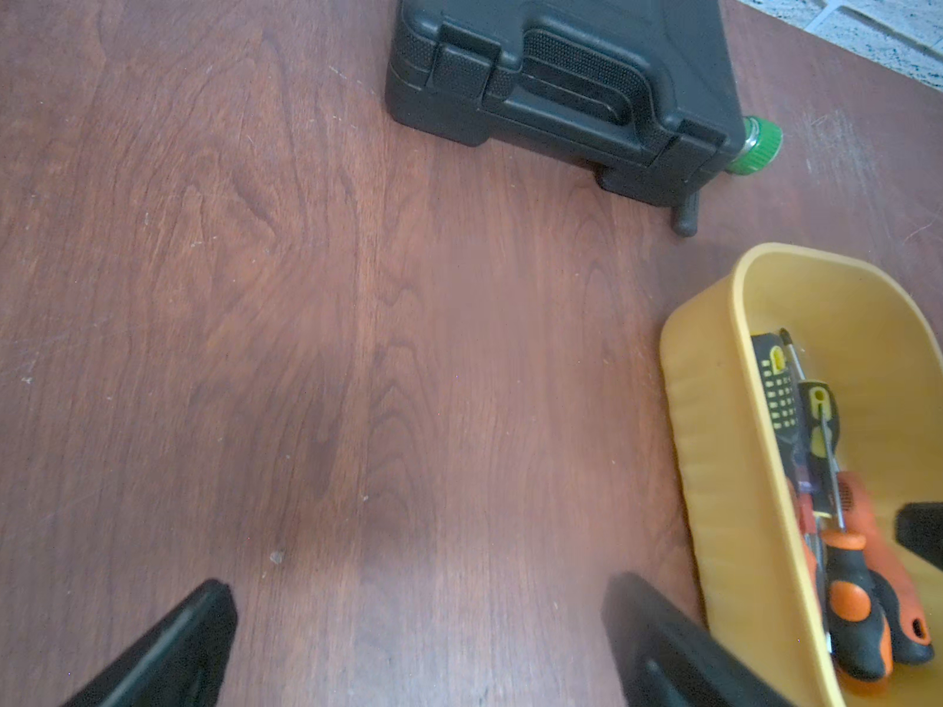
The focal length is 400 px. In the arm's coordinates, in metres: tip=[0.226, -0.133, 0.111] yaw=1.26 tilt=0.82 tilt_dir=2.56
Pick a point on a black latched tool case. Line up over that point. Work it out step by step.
Black latched tool case: at (559, 92)
Where the gripper would land: (366, 545)
Gap right in the picture ≈ 0.107 m
Gap up in the picture ≈ 0.252 m
Picture right, in the arm's axes = (cos(yaw), sin(yaw)) = (cos(1.26), sin(1.26)) = (0.306, 0.952)
Picture up, in the arm's axes = (-sin(yaw), cos(yaw)) = (-0.952, 0.306)
Move = gap right * picture right + gap up * picture up = 0.107 * (0.306, 0.952) + 0.252 * (-0.952, 0.306) = (-0.207, 0.179) m
New position = tip + move = (0.226, -0.133) + (-0.207, 0.179) = (0.019, 0.046) m
Distance to move = sqrt((-0.207)^2 + 0.179^2) = 0.274 m
Lined up before moving (within 0.02 m)? 0.274 >= 0.02, so no
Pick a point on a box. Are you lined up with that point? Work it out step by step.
Box: at (681, 379)
Where the gripper would land: (366, 545)
Gap right in the picture ≈ 0.184 m
Gap up in the picture ≈ 0.083 m
Picture right, in the arm's axes = (cos(yaw), sin(yaw)) = (cos(1.26), sin(1.26)) = (0.306, 0.952)
Picture up, in the arm's axes = (-sin(yaw), cos(yaw)) = (-0.952, 0.306)
Move = gap right * picture right + gap up * picture up = 0.184 * (0.306, 0.952) + 0.083 * (-0.952, 0.306) = (-0.023, 0.201) m
New position = tip + move = (0.226, -0.133) + (-0.023, 0.201) = (0.203, 0.068) m
Distance to move = sqrt((-0.023)^2 + 0.201^2) = 0.202 m
Lined up (within 0.02 m)? 0.202 >= 0.02, so no
